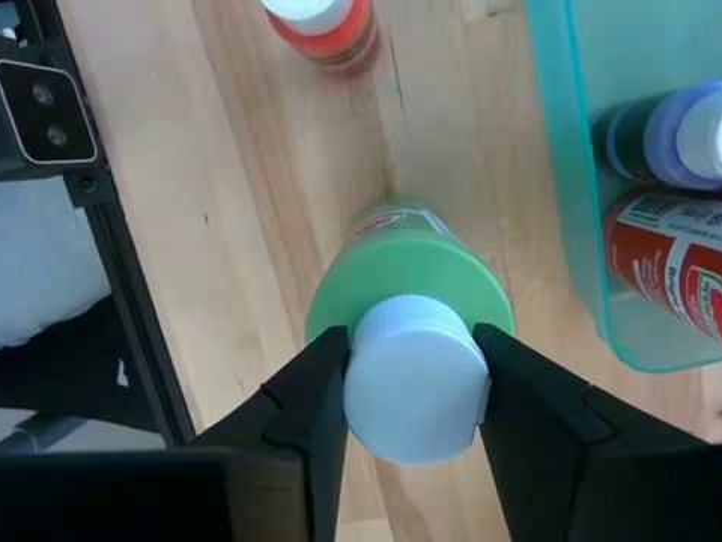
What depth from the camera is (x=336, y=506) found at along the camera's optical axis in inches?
3.43

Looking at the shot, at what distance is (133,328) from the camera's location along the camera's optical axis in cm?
27.1

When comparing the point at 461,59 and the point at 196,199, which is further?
the point at 196,199

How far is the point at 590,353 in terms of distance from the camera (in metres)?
0.25

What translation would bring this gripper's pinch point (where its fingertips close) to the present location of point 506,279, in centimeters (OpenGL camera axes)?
(5.9, 1.4, -13.5)

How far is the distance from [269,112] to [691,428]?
0.27 metres

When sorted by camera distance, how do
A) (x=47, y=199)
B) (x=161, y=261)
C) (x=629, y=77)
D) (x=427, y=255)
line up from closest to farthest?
(x=427, y=255) < (x=629, y=77) < (x=161, y=261) < (x=47, y=199)

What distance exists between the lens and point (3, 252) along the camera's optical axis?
1.320 ft

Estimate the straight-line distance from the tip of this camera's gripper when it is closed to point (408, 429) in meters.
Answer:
0.02

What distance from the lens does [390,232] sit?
0.12 meters

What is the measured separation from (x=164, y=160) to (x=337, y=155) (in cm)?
8.8

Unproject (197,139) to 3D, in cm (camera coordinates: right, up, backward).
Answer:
(-8.1, 6.5, -24.4)

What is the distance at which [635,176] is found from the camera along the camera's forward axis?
0.19 metres

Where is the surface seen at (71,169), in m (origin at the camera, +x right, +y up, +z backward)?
(-0.132, 0.046, -0.226)

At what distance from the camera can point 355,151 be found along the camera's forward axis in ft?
0.78

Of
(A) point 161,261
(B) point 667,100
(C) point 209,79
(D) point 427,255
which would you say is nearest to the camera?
(D) point 427,255

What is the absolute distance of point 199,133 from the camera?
244 mm

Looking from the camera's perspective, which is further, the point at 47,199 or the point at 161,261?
the point at 47,199

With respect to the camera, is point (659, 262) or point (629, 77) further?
point (629, 77)

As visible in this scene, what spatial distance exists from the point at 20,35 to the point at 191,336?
0.569ft

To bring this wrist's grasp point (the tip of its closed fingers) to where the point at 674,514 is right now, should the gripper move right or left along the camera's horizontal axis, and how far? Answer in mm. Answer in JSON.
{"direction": "right", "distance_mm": 17}

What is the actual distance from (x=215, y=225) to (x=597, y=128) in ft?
0.61

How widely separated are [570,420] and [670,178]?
0.13m

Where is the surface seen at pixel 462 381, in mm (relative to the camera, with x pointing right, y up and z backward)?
(18, -19, -86)

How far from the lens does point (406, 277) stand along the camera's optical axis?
108mm

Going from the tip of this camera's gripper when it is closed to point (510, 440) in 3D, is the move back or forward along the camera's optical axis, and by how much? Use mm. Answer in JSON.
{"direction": "back", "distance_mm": 25}

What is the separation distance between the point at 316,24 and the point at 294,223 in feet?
0.39
